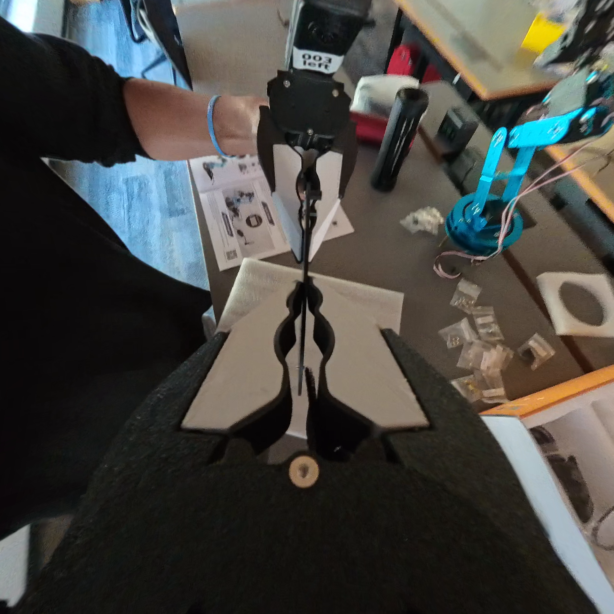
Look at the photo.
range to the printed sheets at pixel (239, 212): 55 cm
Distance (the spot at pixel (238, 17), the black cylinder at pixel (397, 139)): 186 cm
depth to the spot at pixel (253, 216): 55 cm
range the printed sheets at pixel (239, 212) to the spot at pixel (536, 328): 61 cm
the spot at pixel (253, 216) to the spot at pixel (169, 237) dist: 157 cm
